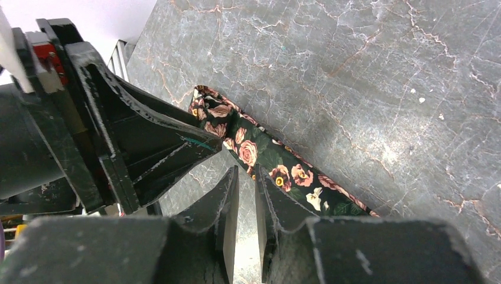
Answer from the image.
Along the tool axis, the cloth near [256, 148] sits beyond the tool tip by 46 millimetres.
